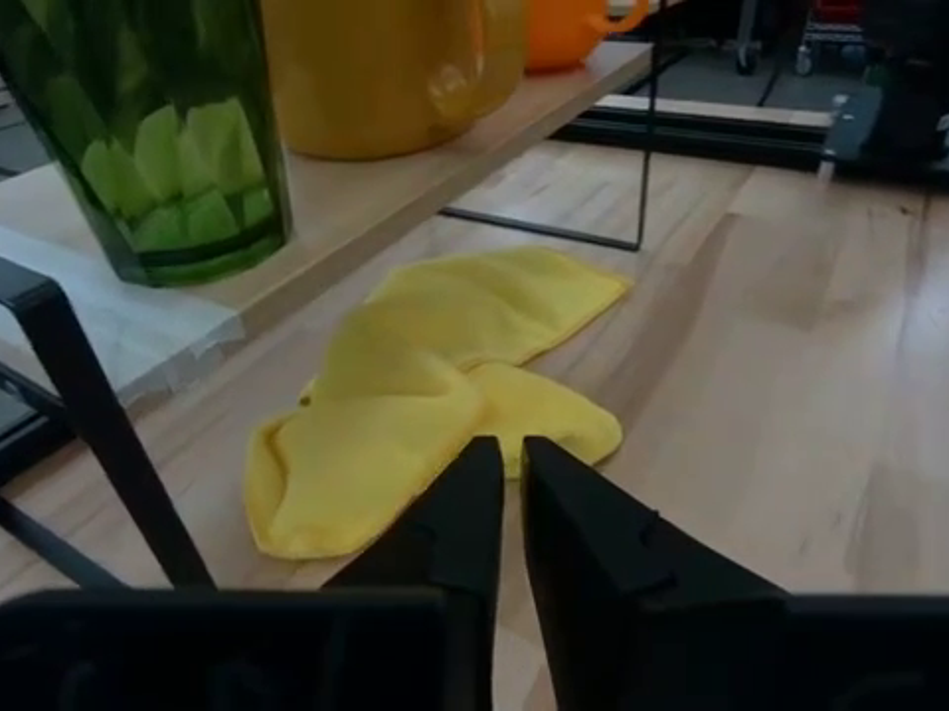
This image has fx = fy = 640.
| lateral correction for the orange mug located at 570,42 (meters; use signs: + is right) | 0.049 |
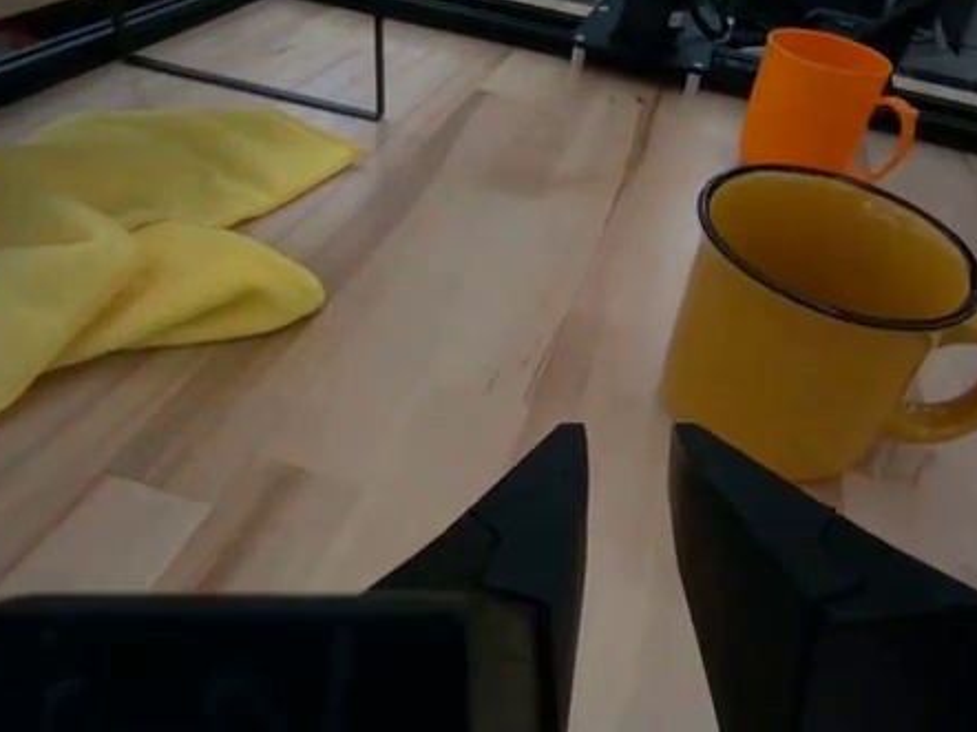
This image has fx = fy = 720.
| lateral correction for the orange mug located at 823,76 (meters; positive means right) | 0.153 |
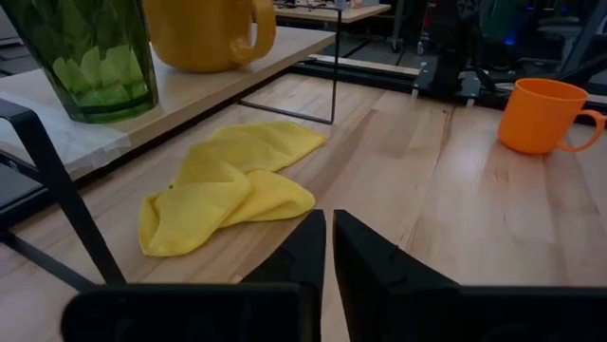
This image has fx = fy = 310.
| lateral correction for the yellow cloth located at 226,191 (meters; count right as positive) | -0.092 |
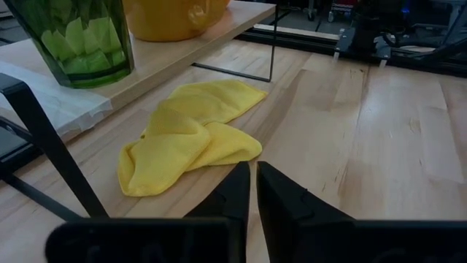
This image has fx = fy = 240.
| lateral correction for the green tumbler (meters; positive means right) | -0.120 |
